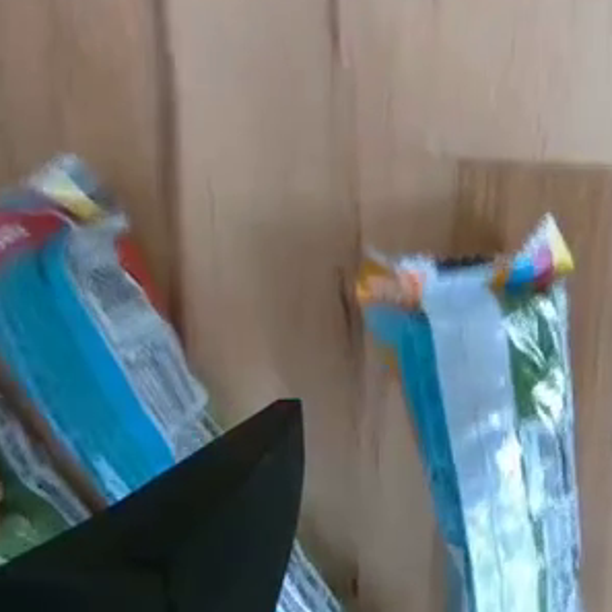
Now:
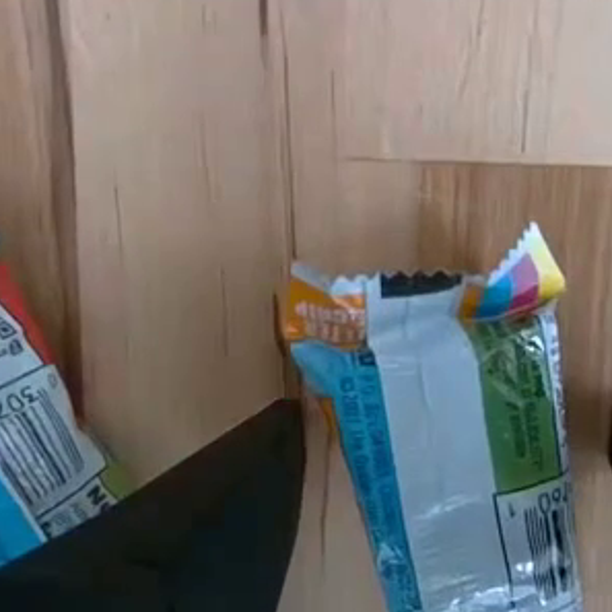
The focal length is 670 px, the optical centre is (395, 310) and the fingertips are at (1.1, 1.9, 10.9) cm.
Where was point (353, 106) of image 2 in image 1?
[406, 117]
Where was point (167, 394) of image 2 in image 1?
[254, 344]
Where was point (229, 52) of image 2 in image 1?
[305, 70]
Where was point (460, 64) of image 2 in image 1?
[493, 89]
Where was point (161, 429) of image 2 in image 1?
[248, 372]
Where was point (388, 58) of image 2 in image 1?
[436, 83]
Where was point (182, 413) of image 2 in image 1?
[264, 359]
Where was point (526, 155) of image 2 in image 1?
[545, 157]
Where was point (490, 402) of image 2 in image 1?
[514, 354]
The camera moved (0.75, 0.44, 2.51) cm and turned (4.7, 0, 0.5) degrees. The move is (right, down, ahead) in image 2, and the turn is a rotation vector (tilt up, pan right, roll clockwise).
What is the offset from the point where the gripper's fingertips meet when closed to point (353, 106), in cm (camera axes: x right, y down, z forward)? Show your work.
Same point in image 1: (406, 117)
Lens distortion: small
Corrected for the turn = (406, 117) rotated by (-4.7, 0, -0.5) degrees = (404, 175)
Parallax in y = 175 − 106 = 69 px
Pixels from centre = 175 − 310 = -135 px
Depth = (focal length × move down − pixels from centre × move ahead) ÷ parallax = (670 × 0.44 − (-135) × 2.51) ÷ 69 = (294.8 − (-338.85)) ÷ 69 = 633.65 ÷ 69 = 9.2 cm
Right of the camera = (x − centre x) × depth ÷ focal length = (353 − 395) × 9.2 ÷ 670 = -0.6 cm
Down from the camera = (y − centre y) × depth ÷ focal length = (106 − 310) × 9.2 ÷ 670 = -2.8 cm
From the fingertips = (right, down, depth) − fingertips = (-0.6, -2.8, 9.2) − (1.1, 1.9, 10.9) = (-1.7, -4.7, -1.7) cm
Between the fingers? no
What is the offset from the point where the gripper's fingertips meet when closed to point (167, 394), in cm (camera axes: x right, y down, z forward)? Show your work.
Same point in image 1: (254, 344)
Lens distortion: small
Corrected for the turn = (254, 344) rotated by (-4.7, 0, -0.5) degrees = (253, 401)
Parallax in x = 253 − 167 = 86 px
Pixels from centre = 253 − 395 = -142 px
Depth = (focal length × move right − pixels from centre × move ahead) ÷ parallax = (670 × 0.75 − (-142) × 2.51) ÷ 86 = (502.5 − (-356.42)) ÷ 86 = 858.92 ÷ 86 = 10.0 cm
Right of the camera = (x − centre x) × depth ÷ focal length = (167 − 395) × 10.0 ÷ 670 = -3.4 cm
Down from the camera = (y − centre y) × depth ÷ focal length = (394 − 310) × 10.0 ÷ 670 = 1.3 cm
From the fingertips = (right, down, depth) − fingertips = (-3.4, 1.3, 10.0) − (1.1, 1.9, 10.9) = (-4.5, -0.6, -0.9) cm
Between the fingers? maybe
